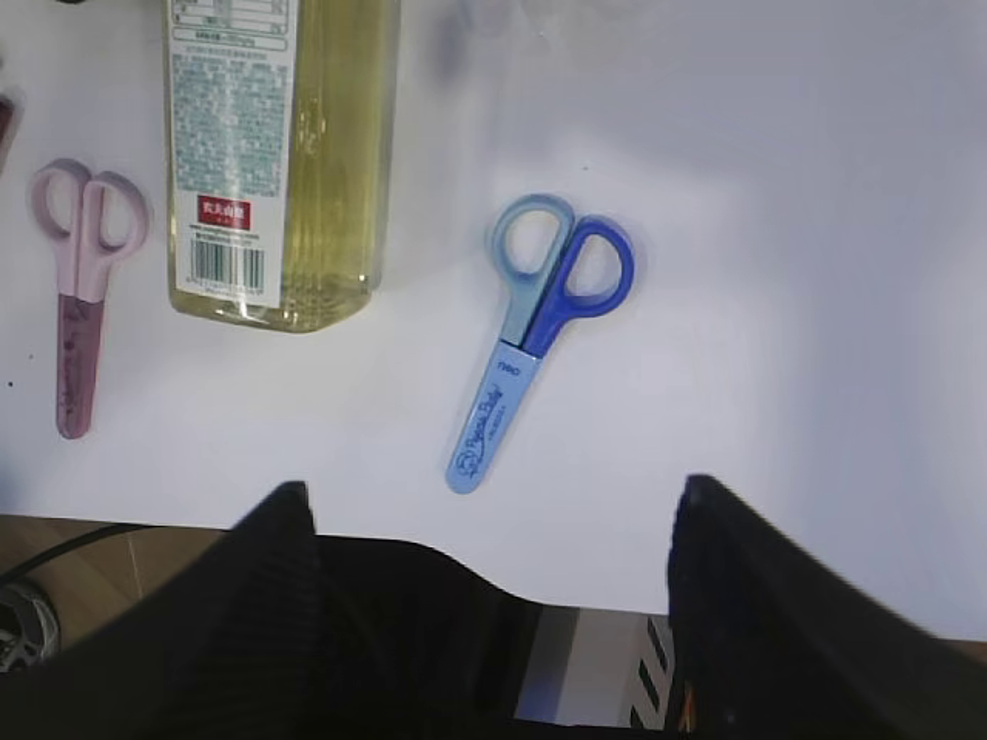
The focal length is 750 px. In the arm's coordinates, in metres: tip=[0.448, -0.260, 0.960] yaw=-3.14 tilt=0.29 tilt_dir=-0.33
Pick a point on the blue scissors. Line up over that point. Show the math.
Blue scissors: pixel (534, 330)
Spot straight below the gripper: (604, 266)
Error right in the image ≈ -0.024 m
Error up in the image ≈ -0.024 m
Image right, in the arm's axes = (cos(yaw), sin(yaw)) = (cos(-3.14), sin(-3.14)) = (-1.000, -0.002)
Image up, in the arm's axes = (-sin(yaw), cos(yaw)) = (0.002, -1.000)
Move = error right × image right + error up × image up = -0.024 × (-1.000, -0.002) + (-0.024) × (0.002, -1.000) = (0.024, 0.024) m
Goal = tip + move = (0.448, -0.260) + (0.024, 0.024) = (0.472, -0.236) m
Length of the move = √(0.024² + 0.024²) = 0.034 m
Lined up to begin with (within 0.02 m)? 0.034 ≥ 0.02, so no
